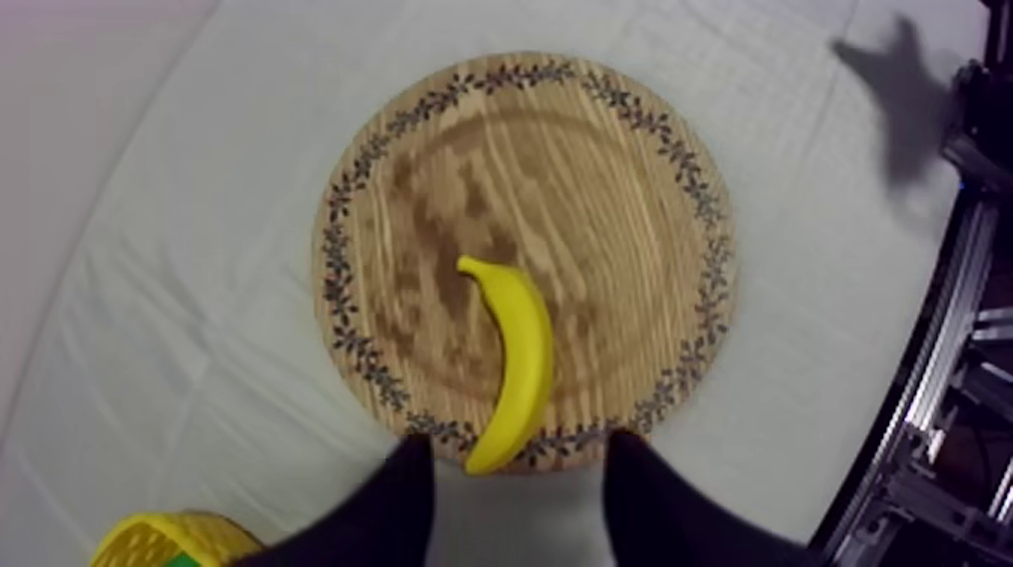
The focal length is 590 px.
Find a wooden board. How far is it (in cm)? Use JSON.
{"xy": [525, 166], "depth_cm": 43.4}
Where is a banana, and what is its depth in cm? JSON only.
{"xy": [511, 294], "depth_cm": 40.7}
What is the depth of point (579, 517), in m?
0.410
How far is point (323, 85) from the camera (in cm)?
47.0
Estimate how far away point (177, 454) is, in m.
0.457
